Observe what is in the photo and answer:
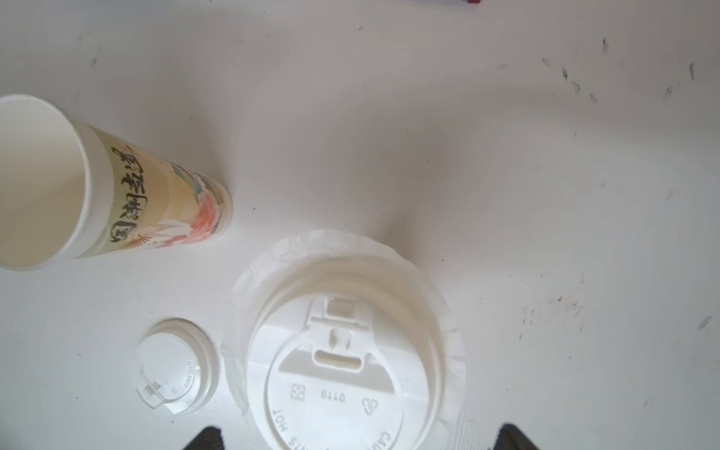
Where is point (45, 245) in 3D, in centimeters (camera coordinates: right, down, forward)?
(-17.2, 1.1, 18.5)

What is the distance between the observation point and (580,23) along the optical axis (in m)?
0.322

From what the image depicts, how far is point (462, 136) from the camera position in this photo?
1.070ft

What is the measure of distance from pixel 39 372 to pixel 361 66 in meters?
0.460

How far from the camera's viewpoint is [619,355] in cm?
30.1

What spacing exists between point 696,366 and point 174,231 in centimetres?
44.5

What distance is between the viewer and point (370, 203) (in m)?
0.331

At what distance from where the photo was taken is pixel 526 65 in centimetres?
32.4

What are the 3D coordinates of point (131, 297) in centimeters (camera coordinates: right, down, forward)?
(-24.2, 7.2, 35.5)

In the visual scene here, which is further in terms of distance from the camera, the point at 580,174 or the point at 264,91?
the point at 264,91

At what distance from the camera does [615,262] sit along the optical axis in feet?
1.004

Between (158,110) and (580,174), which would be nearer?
(580,174)

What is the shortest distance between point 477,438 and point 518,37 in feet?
1.126

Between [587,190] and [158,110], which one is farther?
[158,110]

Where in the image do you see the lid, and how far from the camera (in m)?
(333, 376), 0.149 m

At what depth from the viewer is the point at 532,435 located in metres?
0.304

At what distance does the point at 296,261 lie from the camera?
159mm

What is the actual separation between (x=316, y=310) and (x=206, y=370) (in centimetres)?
25.7
